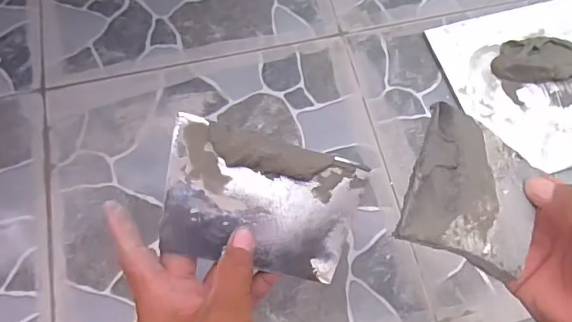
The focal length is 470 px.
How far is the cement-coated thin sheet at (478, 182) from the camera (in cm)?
27.0
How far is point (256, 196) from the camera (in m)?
0.311
